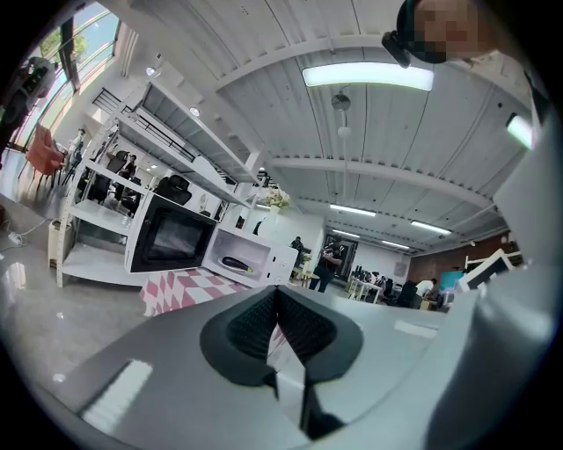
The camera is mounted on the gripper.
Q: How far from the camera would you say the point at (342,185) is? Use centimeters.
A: About 297.4 centimeters.
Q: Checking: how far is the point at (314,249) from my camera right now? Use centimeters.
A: About 446.5 centimeters.
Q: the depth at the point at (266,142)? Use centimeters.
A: About 254.5 centimeters.
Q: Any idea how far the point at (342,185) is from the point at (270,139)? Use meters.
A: About 1.970 meters.
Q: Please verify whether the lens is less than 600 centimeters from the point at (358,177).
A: Yes.
